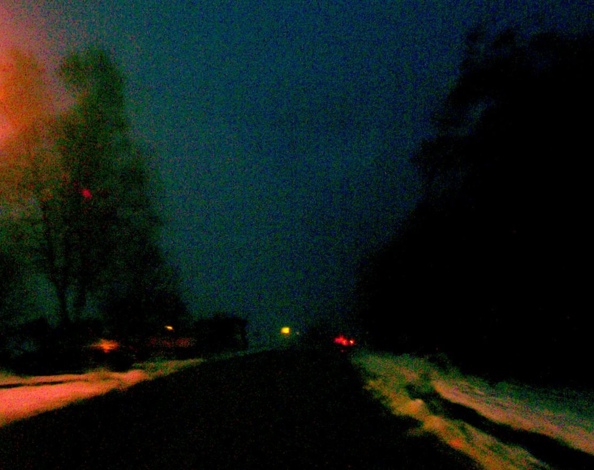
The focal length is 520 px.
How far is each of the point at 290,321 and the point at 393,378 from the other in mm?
49366

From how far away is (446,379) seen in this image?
41.3 feet

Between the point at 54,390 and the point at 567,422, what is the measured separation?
10721mm

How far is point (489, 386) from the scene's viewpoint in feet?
39.0

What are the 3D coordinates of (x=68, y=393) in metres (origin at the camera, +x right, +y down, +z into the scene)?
(-5.31, 3.62, 11.35)

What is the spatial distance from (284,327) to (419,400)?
179 ft

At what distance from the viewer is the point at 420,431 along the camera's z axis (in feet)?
23.8

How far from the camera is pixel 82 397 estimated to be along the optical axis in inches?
429

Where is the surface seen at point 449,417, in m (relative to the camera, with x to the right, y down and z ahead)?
(2.24, 2.66, 7.43)

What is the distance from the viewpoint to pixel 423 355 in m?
21.4

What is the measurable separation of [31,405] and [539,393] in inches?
429

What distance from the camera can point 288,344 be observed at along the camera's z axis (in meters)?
62.2

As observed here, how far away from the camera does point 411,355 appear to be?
74.6 feet

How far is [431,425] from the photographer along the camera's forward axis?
731 centimetres

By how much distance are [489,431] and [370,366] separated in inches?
482

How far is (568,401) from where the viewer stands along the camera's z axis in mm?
10198

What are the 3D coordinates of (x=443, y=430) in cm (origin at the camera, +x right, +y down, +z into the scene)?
(199, 261, 679)

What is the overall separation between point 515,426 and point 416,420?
4.79ft

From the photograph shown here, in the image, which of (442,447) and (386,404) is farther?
(386,404)
